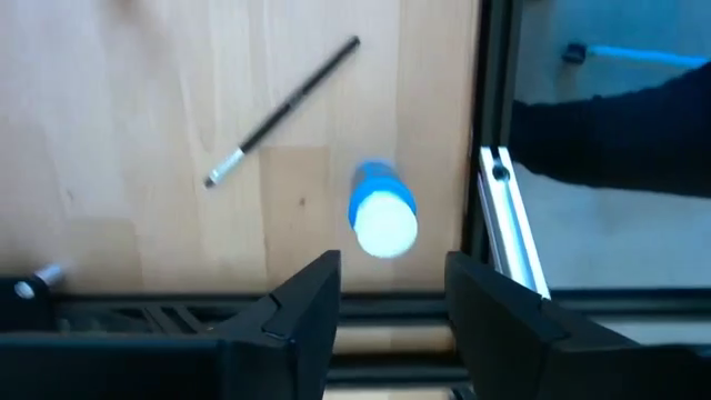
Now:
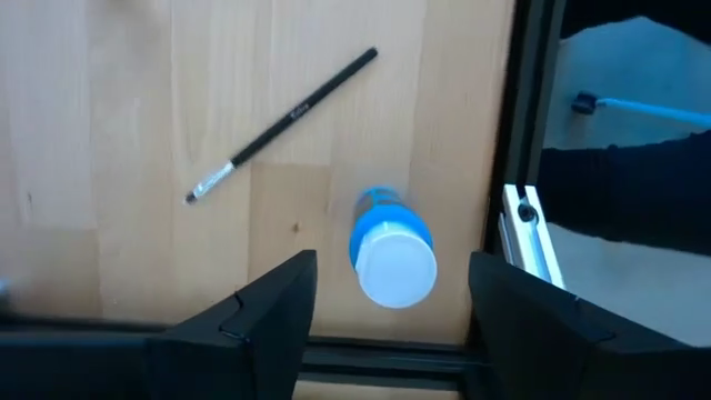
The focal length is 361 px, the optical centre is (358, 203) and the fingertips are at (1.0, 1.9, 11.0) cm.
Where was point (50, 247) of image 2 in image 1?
[93, 235]
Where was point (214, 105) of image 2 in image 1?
[221, 98]
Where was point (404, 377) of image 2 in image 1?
[404, 317]
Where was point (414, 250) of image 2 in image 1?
[401, 214]
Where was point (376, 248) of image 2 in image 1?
[370, 215]
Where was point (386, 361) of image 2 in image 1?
[388, 305]
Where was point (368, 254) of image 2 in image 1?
[363, 221]
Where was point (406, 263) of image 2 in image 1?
[395, 226]
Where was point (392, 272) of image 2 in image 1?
[383, 231]
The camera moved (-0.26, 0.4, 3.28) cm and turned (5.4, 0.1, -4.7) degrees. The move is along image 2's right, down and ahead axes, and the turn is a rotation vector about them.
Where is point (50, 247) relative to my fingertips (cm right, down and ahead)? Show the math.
In image 1: (93, 235)
Lens distortion: small
Without the rotation = (93, 235) rotated by (-5.4, -0.1, 4.7) degrees = (86, 247)
Shift in x = 86 - 50 = 36 px
Pixels from centre = 86 - 358 = -272 px
Depth = (focal length * move right - pixels from centre * move ahead) / shift = (361 * (-0.26) - (-272) * 3.28) / 36 = (-93.86 - (-892.16)) / 36 = 798.3 / 36 = 22.2 cm
Right of the camera ≈ -19.3 cm
Down from the camera ≈ 2.7 cm
From the fingertips = (right, down, depth) - fingertips = (-19.3, 2.7, 22.2) - (1.0, 1.9, 11.0) = (-20.3, 0.8, 11.2) cm
Between the fingers? no
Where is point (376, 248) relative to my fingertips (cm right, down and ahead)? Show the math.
In image 1: (370, 215)
Lens distortion: small
Without the rotation = (370, 215) rotated by (-5.4, -0.1, 4.7) degrees = (367, 250)
Shift in x = 367 - 376 = -9 px, too small to triangulate
Depth by eye ≈ 12.1 cm
Right of the camera = (x - centre x) * depth / focal length = (376 - 358) * 12.1 / 361 = 0.6 cm
Down from the camera = (y - centre y) * depth / focal length = (248 - 203) * 12.1 / 361 = 1.5 cm
From the fingertips = (right, down, depth) - fingertips = (0.6, 1.5, 12.1) - (1.0, 1.9, 11.0) = (-0.4, -0.4, 1.1) cm
Between the fingers? maybe
